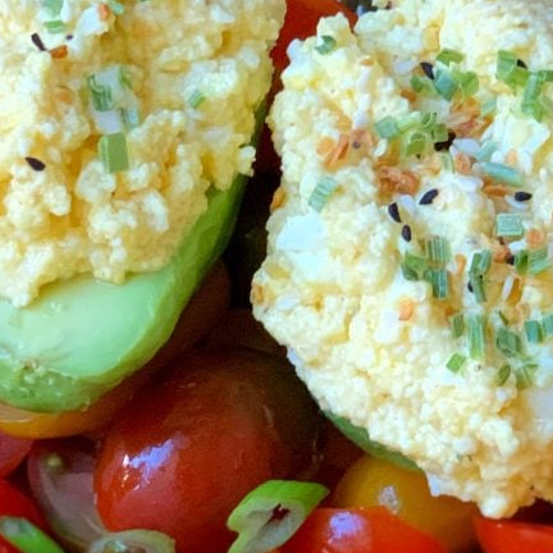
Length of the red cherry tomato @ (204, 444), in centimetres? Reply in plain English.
Around 3.4 centimeters long.

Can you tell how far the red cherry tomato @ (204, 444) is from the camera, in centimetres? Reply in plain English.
The depth is 30.4 centimeters.

